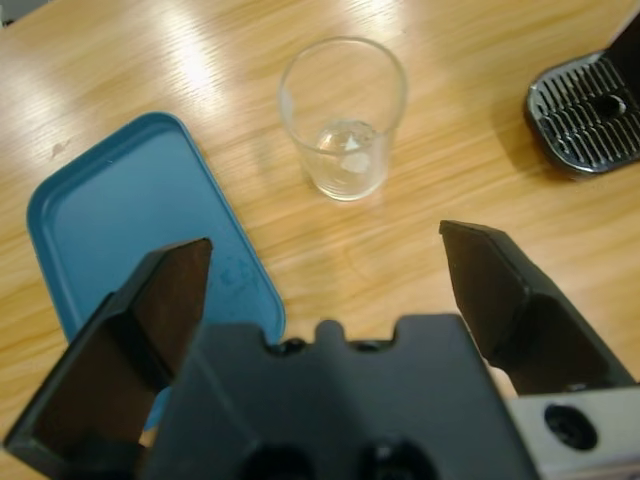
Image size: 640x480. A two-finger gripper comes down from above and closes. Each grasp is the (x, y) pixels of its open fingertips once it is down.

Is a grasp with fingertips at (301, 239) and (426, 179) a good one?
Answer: No

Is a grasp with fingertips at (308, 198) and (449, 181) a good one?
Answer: No

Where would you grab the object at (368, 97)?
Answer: [[278, 127], [413, 102]]

